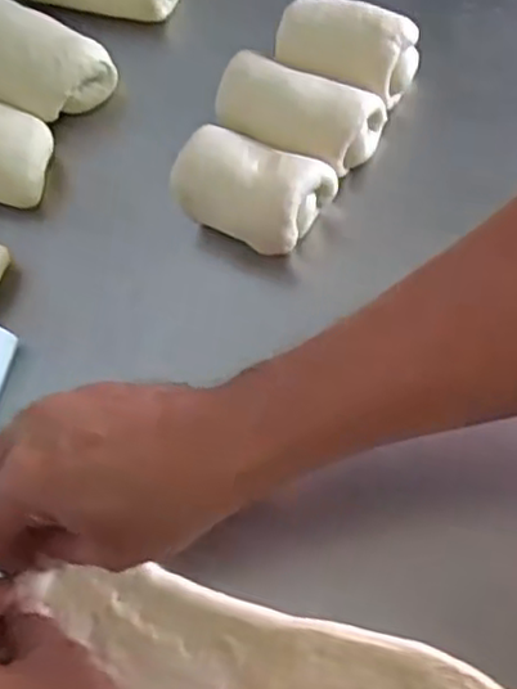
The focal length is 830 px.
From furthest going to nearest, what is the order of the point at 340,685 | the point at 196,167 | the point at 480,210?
the point at 480,210, the point at 196,167, the point at 340,685

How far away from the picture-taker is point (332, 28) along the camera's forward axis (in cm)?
46.1

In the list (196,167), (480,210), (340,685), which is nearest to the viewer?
(340,685)

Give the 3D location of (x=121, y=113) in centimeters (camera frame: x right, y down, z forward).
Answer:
(-8.3, -14.1, 51.3)

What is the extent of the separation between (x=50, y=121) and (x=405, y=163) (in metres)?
0.21

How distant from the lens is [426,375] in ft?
0.93

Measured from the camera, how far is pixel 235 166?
42.7cm

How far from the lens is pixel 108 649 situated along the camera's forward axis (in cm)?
38.7

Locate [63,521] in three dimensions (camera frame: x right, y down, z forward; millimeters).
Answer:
(-77, 70, 334)

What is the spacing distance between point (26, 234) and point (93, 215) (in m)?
0.04

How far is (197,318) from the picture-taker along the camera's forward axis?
468 millimetres

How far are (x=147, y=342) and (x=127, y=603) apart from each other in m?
0.14

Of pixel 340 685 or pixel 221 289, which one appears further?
pixel 221 289

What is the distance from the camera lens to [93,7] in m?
0.54

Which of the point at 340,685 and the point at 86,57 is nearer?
the point at 340,685

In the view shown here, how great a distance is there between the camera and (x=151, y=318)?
468 mm

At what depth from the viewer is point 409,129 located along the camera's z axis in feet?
1.58

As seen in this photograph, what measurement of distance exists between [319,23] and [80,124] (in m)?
0.16

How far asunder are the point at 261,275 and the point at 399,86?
13.6 centimetres

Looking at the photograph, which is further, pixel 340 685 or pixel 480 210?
pixel 480 210

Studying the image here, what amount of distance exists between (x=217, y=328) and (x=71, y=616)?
0.548 feet

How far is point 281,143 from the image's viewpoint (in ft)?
1.48

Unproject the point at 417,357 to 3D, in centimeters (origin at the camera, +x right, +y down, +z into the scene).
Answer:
(5.5, 0.5, 28.3)
